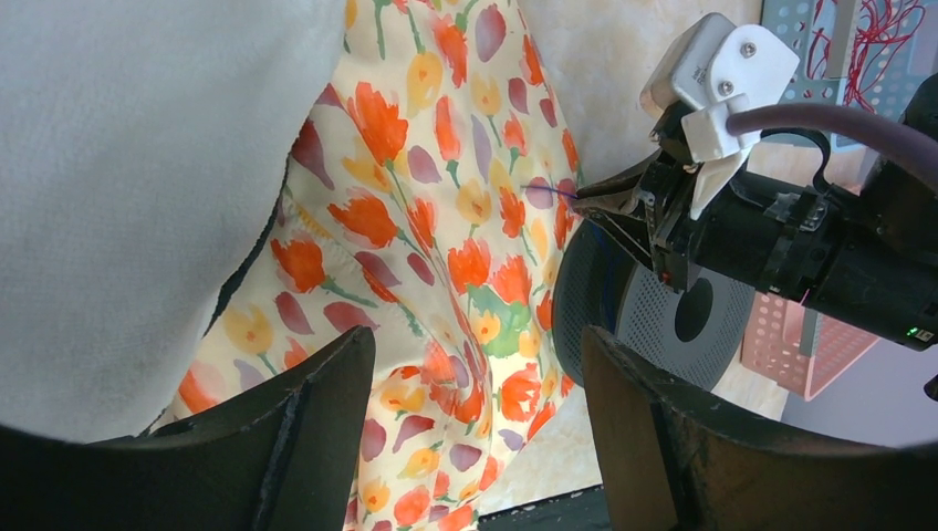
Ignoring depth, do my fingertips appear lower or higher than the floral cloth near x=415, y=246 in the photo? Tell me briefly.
In the photo, the fingertips appear lower than the floral cloth near x=415, y=246.
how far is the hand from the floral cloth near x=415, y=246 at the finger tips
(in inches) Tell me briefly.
Approximately 3.5 in.
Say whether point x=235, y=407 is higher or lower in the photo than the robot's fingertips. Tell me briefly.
Point x=235, y=407 is lower in the photo.
